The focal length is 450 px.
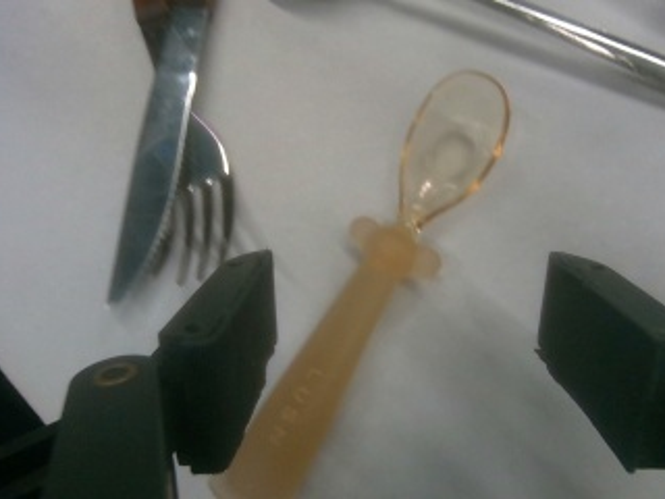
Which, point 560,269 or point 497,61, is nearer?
point 560,269

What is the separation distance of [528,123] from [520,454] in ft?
0.318

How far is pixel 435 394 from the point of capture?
120 mm

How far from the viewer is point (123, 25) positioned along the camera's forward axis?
175 millimetres

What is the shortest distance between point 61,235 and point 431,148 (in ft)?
0.399

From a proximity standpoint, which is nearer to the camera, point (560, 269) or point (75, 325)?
point (560, 269)

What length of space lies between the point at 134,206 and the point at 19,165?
5.4 centimetres

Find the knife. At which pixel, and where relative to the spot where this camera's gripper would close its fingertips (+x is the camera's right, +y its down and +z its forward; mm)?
[158,146], offset (-72, -39, 35)

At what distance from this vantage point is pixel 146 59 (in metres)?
0.168

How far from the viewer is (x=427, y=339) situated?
12.4cm

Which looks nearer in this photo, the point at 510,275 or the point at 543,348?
the point at 543,348

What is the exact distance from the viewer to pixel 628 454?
6.6cm

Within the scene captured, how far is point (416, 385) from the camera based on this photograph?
0.397 ft

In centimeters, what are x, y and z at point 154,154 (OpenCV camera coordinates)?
(-5.5, -3.0, 14.6)

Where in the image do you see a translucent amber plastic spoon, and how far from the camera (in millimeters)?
(416,223), 130 millimeters

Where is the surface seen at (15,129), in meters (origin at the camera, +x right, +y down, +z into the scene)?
(-0.111, -0.042, 0.168)

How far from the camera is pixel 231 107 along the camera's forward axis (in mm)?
156

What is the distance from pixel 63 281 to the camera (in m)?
0.147

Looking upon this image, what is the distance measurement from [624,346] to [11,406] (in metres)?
0.158
